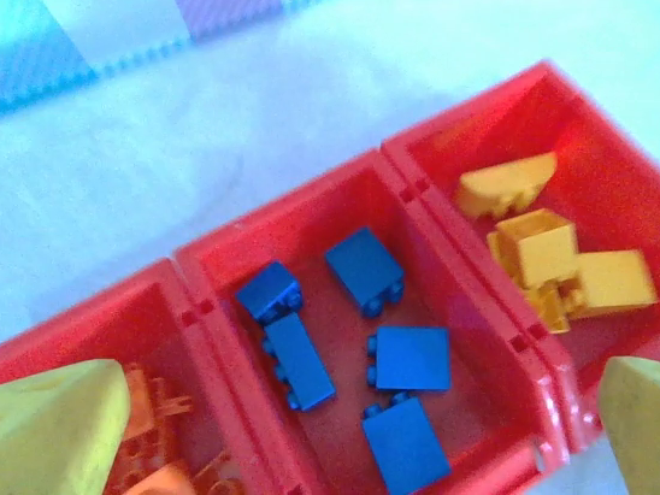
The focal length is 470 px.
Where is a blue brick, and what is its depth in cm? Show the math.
Position in the image: (411, 461)
Endpoints: (374, 457), (432, 431)
Apparent span = √((432 - 374)² + (457 - 431)²) = 64 px
Real span ≈ 3.1 cm
Distance = focal length × real span / apparent span = 470 × 3.1 / 64 = 22.8 cm
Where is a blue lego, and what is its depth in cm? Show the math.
Position in the image: (363, 265)
Endpoints: (346, 238), (387, 300)
Apparent span = √((387 - 346)² + (300 - 238)²) = 74 px
Real span ≈ 4.4 cm
Distance = focal length × real span / apparent span = 470 × 4.4 / 74 = 27.9 cm
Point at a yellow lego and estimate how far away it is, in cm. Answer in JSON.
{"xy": [498, 188], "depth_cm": 29.5}
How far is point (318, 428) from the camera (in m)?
0.261
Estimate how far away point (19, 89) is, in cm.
38.0
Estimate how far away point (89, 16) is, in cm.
36.2
